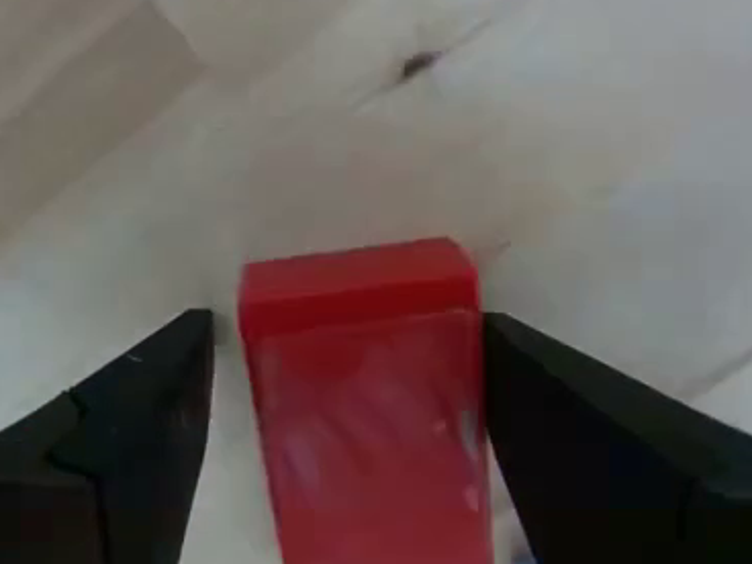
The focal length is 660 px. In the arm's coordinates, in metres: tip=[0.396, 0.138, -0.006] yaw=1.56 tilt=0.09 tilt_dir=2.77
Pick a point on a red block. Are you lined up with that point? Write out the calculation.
Red block: pixel (366, 397)
Spot straight below the gripper: (346, 339)
Offset right in the picture ≈ 0.001 m
Offset up in the picture ≈ -0.002 m
Picture right, in the arm's axes = (cos(yaw), sin(yaw)) = (cos(1.56), sin(1.56)) = (0.011, 1.000)
Picture up, in the arm's axes = (-sin(yaw), cos(yaw)) = (-1.000, 0.011)
Move = offset right × picture right + offset up × picture up = 0.001 × (0.011, 1.000) + (-0.002) × (-1.000, 0.011) = (0.002, 0.001) m
Goal = tip + move = (0.396, 0.138) + (0.002, 0.001) = (0.398, 0.139) m
Length of the move = √(0.002² + 0.001²) = 0.002 m
Lined up (within 0.02 m)? 0.002 < 0.02, so yes
